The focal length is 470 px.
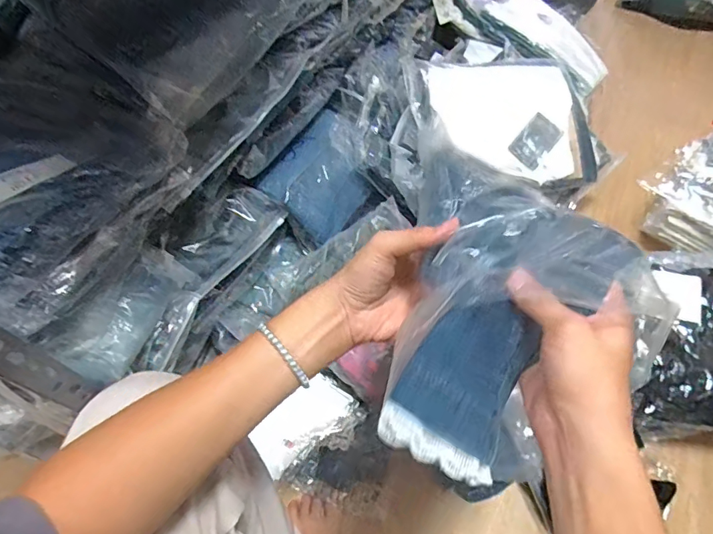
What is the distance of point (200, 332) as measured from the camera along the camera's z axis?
58.8 cm

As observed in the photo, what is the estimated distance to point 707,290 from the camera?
73.2 centimetres

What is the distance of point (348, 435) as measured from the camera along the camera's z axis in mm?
742

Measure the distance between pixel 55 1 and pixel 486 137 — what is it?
641 mm

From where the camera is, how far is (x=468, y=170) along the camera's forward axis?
1.370ft

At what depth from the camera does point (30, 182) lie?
460 mm

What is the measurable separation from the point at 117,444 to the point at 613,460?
30.7 centimetres

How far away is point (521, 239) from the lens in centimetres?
31.9

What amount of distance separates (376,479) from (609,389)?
0.545 metres

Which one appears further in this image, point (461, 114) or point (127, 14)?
point (461, 114)

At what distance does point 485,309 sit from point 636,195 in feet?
2.961

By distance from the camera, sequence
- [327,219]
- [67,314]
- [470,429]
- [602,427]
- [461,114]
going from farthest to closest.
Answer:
1. [461,114]
2. [327,219]
3. [67,314]
4. [470,429]
5. [602,427]

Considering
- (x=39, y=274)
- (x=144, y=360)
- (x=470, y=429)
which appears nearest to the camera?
(x=470, y=429)

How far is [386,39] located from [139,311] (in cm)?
61.4

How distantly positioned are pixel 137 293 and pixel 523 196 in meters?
0.404

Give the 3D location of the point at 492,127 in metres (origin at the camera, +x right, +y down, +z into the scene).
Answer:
(0.240, -0.246, 0.825)

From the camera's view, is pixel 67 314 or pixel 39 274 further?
pixel 67 314

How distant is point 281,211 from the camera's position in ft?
2.186

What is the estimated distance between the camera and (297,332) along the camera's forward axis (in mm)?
365

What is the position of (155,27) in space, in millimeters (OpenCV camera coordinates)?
(-222, -265, 517)

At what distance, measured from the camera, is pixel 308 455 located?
731mm

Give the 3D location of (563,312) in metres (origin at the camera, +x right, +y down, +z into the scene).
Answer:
(0.130, 0.028, 0.292)

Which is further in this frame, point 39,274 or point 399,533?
point 399,533
